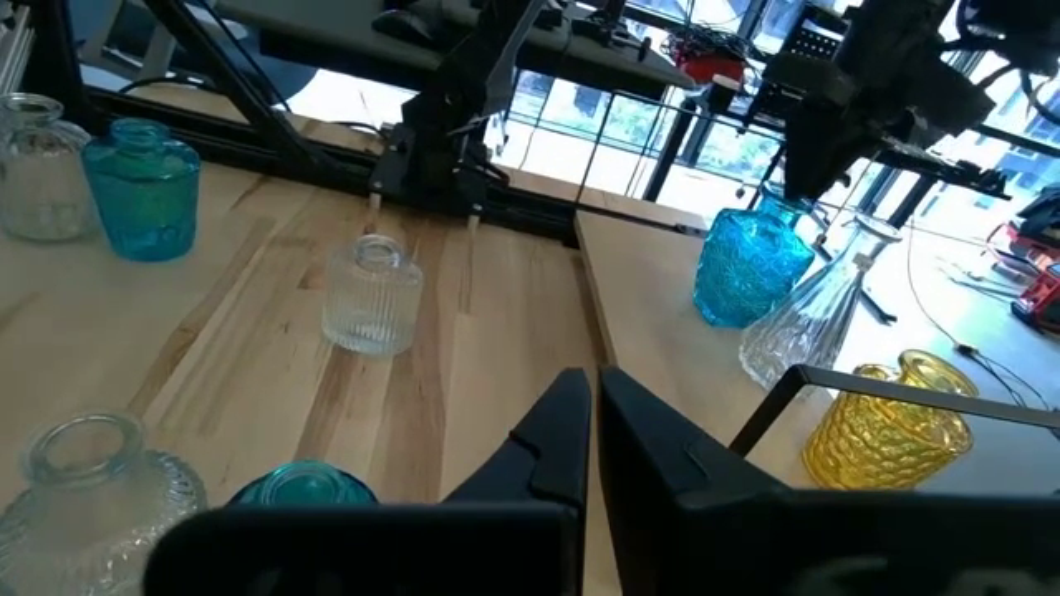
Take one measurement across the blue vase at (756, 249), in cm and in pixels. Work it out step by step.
Real span ≈ 12.3 cm
Edges: (704, 317), (792, 203)
Apparent span = √((792 - 704)² + (317 - 203)²) = 144 px
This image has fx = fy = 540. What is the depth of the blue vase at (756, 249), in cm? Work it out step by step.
Depth = focal length × real span / apparent span = 540 × 12.3 / 144 = 46.1 cm
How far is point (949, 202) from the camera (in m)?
3.793
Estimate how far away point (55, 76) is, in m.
0.490
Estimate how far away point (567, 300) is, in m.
0.541
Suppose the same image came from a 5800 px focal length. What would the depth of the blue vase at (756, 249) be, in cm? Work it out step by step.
Depth = focal length × real span / apparent span = 5800 × 12.3 / 144 = 495.4 cm
